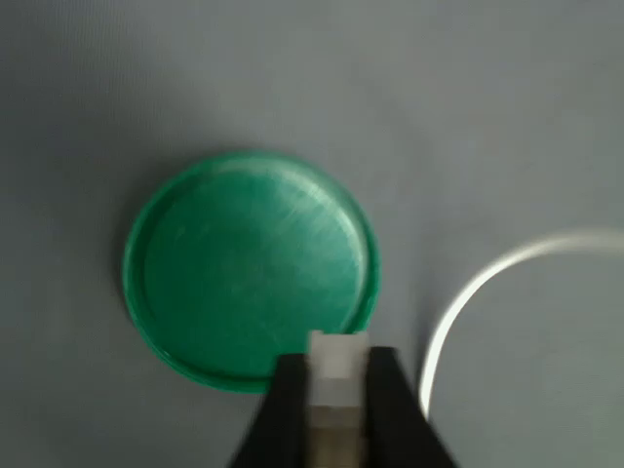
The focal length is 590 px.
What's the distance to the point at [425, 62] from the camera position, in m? around 0.196m
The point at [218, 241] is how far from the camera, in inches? around 8.0in
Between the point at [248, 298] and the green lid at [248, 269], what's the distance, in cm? around 1.1cm
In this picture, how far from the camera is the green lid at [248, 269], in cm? around 20.6cm
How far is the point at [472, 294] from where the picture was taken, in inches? around 8.6in
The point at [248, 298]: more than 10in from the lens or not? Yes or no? no
